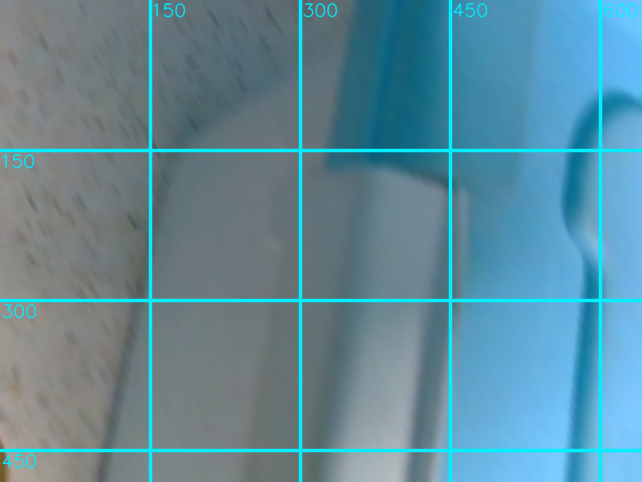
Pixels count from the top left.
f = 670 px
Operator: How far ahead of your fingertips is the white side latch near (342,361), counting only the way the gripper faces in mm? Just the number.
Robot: 11
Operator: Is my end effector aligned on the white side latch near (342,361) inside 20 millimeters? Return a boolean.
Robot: True
